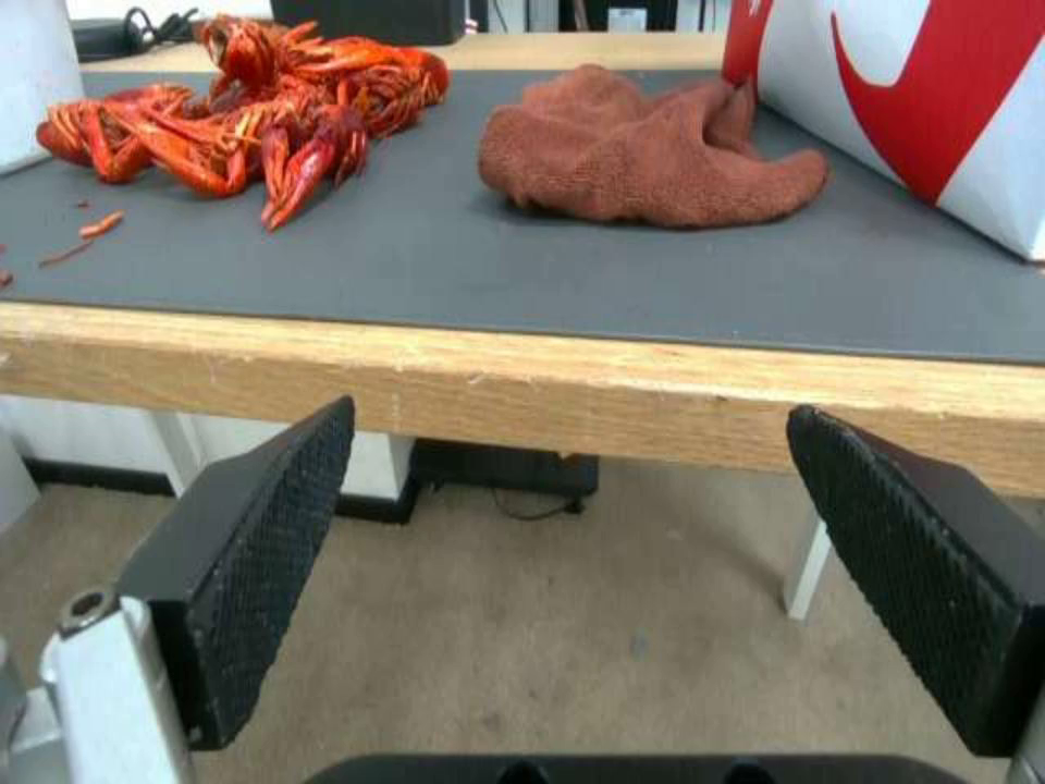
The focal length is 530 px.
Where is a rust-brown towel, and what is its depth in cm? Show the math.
Pixel: (641, 151)
Edge pixels: (483, 130), (828, 169)
Span in the image = sqrt((828 - 483)**2 + (169 - 130)**2) = 347 px
Physical span ~ 17.7 cm
Depth = focal length * physical span / span in the image = 530 * 17.7 / 347 = 27.0 cm
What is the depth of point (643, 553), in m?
1.118
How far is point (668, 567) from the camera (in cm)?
109.7
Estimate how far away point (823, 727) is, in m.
0.894
